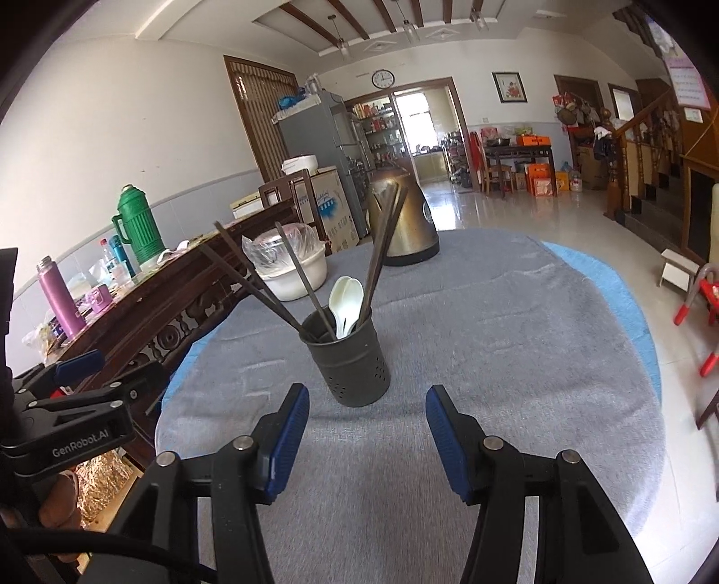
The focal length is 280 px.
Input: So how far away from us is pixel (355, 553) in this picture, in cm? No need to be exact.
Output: 17
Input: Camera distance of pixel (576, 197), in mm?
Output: 2713
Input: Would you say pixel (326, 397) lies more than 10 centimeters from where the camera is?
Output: yes
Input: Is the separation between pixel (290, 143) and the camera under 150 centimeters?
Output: no
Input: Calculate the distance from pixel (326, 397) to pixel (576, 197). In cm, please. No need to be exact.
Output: 420
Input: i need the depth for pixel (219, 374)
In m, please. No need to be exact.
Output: 0.44
